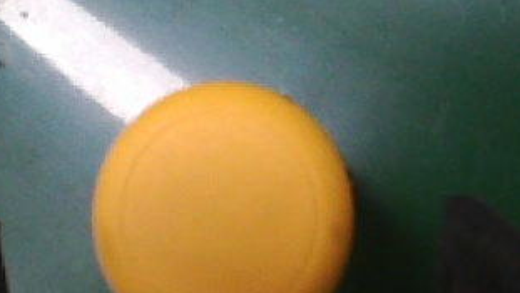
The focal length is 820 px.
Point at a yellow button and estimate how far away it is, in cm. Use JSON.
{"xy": [224, 200], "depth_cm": 12.5}
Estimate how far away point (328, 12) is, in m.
0.197
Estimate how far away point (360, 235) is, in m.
0.186
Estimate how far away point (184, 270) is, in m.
0.123
